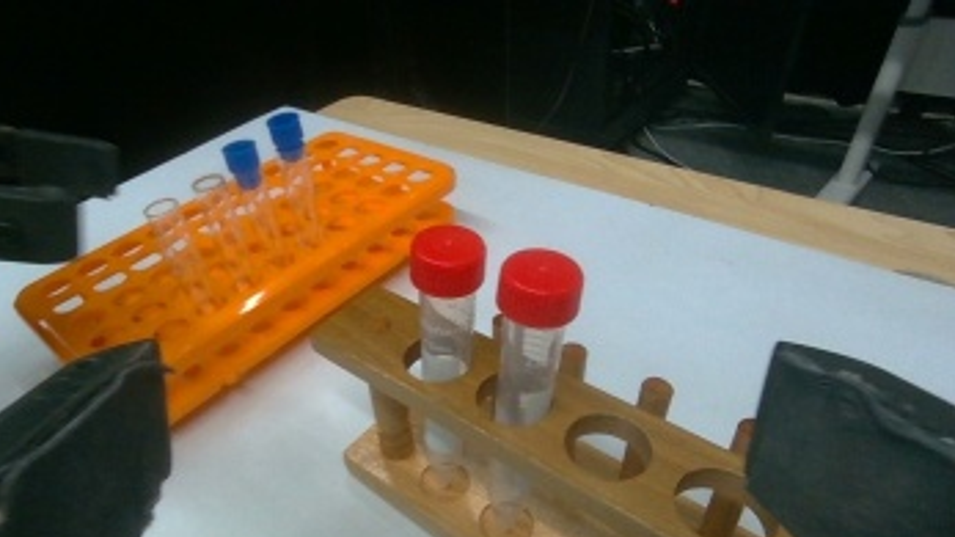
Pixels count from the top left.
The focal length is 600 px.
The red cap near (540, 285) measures 1.8 cm across.
